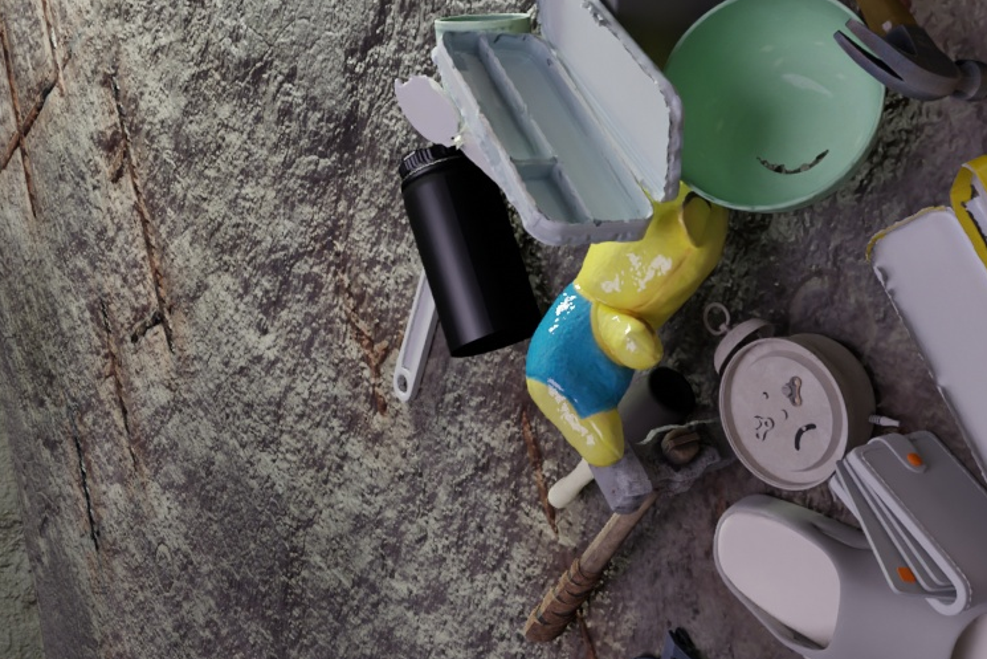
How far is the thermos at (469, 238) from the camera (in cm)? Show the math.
Edge pixels: (434, 144), (498, 349)
Physical span parallel to the image plane ~ 19.1 cm
Span in pixels = sqrt((498 - 434)**2 + (349 - 144)**2) = 215 px
Focal length ~ 1220 px
Distance from the camera = focal length * physical span / span in pixels = 1220 * 19.1 / 215 = 108.4 cm
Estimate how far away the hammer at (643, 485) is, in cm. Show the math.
Edge pixels: (722, 431), (524, 635)
Physical span parallel to the image plane ~ 22.8 cm
Span in pixels = sqrt((722 - 524)**2 + (635 - 431)**2) = 284 px
Distance from the camera = focal length * physical span / span in pixels = 1220 * 22.8 / 284 = 97.9 cm
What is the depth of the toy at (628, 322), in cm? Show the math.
Edge pixels: (682, 185), (560, 432)
Physical span parallel to the image plane ~ 19.5 cm
Span in pixels = sqrt((682 - 560)**2 + (432 - 185)**2) = 275 px
Distance from the camera = focal length * physical span / span in pixels = 1220 * 19.5 / 275 = 86.5 cm
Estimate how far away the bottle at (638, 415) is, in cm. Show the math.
Edge pixels: (547, 498), (693, 392)
Physical span parallel to the image plane ~ 14.8 cm
Span in pixels = sqrt((693 - 547)**2 + (498 - 392)**2) = 180 px
Distance from the camera = focal length * physical span / span in pixels = 1220 * 14.8 / 180 = 100.3 cm
